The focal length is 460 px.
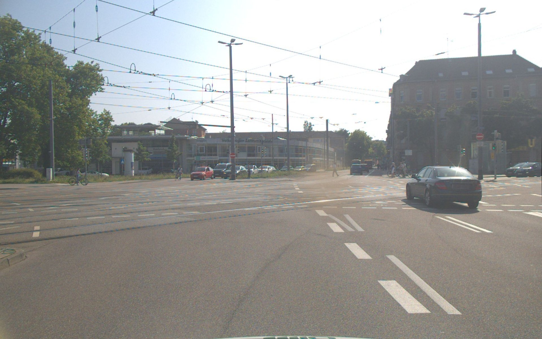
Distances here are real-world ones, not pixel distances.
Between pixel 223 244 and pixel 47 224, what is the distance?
5.83 meters

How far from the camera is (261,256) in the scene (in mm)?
7908

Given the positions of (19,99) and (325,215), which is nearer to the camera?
(325,215)

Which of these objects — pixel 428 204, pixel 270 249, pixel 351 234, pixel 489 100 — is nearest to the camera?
pixel 270 249

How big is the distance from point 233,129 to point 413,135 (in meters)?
38.5

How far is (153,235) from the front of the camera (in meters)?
10.00

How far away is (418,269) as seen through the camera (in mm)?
6962

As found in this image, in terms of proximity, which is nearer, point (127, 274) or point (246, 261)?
point (127, 274)

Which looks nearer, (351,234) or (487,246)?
(487,246)

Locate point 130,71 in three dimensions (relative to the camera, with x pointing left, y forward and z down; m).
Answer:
(6.16, 19.43, -3.85)

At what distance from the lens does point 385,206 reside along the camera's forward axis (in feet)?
53.6

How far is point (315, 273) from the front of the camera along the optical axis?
6.74 metres

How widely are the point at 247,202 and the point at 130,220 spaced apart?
603 centimetres

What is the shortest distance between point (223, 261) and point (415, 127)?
71.6 meters

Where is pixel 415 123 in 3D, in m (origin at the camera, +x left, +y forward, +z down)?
(-21.83, 71.08, -6.47)

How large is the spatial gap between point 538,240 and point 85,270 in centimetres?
885

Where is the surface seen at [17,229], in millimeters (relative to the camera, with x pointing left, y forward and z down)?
(6268, 11070, 1448)

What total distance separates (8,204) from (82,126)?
48.1m

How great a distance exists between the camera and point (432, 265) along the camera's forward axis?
7.32 m

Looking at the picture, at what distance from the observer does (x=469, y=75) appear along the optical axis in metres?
79.9

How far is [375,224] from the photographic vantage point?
11.9 metres

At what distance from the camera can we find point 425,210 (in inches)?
600

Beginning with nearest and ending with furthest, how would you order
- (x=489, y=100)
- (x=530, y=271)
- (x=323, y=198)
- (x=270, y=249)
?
(x=530, y=271), (x=270, y=249), (x=323, y=198), (x=489, y=100)
